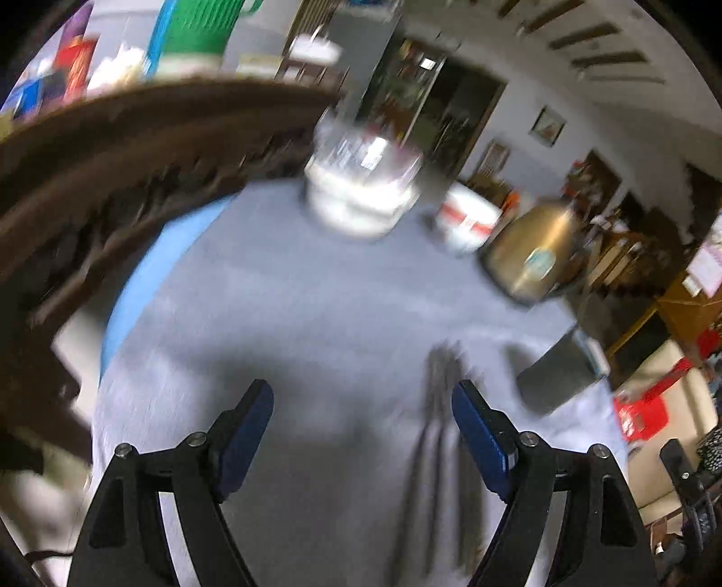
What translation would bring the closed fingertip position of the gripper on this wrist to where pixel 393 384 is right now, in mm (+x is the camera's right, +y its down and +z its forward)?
(33, 36, 128)

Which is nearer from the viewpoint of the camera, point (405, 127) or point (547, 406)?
point (547, 406)

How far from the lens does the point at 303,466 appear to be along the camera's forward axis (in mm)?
178

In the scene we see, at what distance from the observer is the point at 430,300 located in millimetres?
373

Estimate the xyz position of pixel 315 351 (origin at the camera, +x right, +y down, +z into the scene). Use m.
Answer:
(-0.041, 0.039, 0.253)

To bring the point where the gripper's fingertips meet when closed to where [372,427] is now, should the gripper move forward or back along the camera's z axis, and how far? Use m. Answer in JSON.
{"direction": "forward", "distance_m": 0.090}

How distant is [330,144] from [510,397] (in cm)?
39.8

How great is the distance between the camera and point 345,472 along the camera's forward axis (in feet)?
0.611

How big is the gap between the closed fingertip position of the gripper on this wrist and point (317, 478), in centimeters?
10.4

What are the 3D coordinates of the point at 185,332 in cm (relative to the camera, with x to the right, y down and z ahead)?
(-15.4, 1.9, 21.1)

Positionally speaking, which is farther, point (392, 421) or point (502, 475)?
point (392, 421)

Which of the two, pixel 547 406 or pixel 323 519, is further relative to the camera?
pixel 547 406

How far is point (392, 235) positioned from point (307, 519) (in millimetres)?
427

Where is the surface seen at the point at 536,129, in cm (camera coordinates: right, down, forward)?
(274.8, -279.5, 296.0)

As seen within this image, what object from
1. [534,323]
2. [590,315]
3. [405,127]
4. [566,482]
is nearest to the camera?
[566,482]

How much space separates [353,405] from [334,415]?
2.1cm

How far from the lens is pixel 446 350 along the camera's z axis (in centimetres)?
31.7

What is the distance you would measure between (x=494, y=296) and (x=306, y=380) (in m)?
0.376

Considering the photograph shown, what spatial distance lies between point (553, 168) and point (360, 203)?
15.799 feet

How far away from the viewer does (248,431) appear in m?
0.083

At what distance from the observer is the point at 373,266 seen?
0.379 m

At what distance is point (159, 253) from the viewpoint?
0.822 feet

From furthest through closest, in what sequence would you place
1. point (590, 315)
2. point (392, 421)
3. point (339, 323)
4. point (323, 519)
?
point (590, 315), point (339, 323), point (392, 421), point (323, 519)

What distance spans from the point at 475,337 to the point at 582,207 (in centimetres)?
521.4

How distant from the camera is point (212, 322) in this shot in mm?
230

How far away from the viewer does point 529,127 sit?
9.781 ft

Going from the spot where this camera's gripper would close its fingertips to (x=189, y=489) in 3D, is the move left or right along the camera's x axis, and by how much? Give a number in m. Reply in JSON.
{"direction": "left", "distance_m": 0.043}
